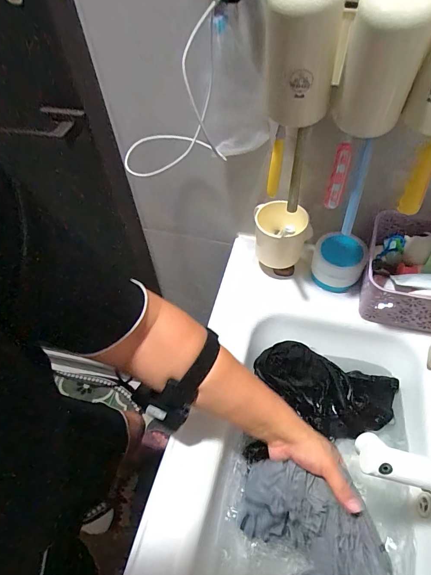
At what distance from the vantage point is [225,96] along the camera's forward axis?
18.92 inches

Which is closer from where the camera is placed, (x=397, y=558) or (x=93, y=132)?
(x=397, y=558)

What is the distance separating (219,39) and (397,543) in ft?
2.223

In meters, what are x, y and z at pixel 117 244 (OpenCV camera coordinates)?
(-0.196, -0.079, 0.742)

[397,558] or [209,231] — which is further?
[209,231]

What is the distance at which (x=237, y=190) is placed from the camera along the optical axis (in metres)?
0.611

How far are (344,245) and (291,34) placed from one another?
308 millimetres

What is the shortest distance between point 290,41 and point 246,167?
0.194 m

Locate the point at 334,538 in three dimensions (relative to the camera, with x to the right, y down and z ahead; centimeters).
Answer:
(13.6, 28.9, 34.7)

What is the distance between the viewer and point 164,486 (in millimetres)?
421

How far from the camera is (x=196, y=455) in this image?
0.435m

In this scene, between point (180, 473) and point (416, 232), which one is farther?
point (416, 232)

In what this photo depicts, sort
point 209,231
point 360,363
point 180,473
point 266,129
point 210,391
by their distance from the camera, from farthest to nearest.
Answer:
point 209,231, point 360,363, point 266,129, point 180,473, point 210,391

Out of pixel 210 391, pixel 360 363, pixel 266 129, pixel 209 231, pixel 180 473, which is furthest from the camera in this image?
pixel 209 231

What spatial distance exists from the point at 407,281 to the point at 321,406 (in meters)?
0.234

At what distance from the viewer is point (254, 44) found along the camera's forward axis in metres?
0.425

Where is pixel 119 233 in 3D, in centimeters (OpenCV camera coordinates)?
(-18.9, -10.1, 73.7)

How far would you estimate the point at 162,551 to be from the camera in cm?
37.8

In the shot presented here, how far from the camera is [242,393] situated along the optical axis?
373mm

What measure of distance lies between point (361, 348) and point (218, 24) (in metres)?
0.493

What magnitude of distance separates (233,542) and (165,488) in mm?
121

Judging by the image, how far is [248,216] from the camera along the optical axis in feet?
2.142

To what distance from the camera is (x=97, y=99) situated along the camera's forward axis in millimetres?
584
